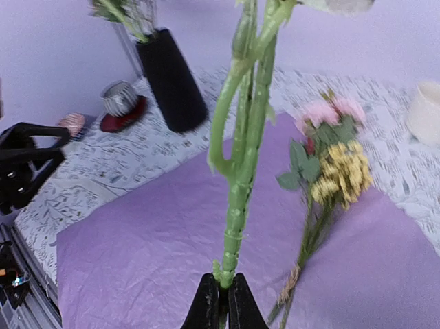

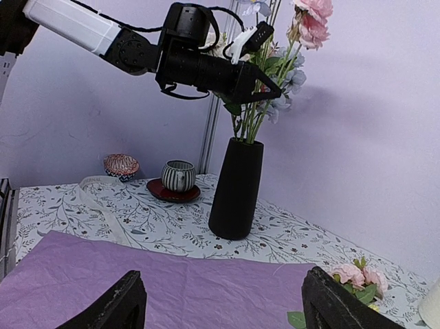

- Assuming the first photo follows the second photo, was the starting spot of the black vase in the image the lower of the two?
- Yes.
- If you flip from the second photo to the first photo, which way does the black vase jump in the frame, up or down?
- Up.
